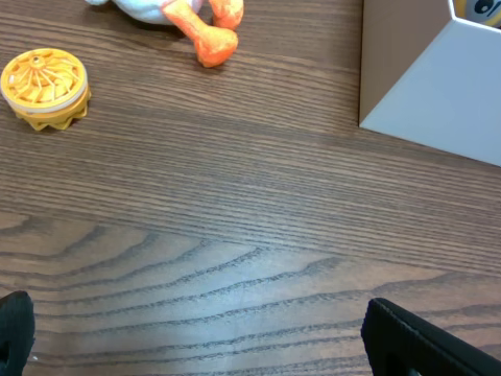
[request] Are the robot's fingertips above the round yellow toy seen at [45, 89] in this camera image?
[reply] no
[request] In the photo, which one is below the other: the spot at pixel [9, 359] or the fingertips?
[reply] the spot at pixel [9, 359]
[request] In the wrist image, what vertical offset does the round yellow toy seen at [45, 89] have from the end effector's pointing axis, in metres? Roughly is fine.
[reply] 0.04 m up
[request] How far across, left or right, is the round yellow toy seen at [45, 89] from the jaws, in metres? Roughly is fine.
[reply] 0.09 m left
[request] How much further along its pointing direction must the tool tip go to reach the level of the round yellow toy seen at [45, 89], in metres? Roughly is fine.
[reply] 0.14 m
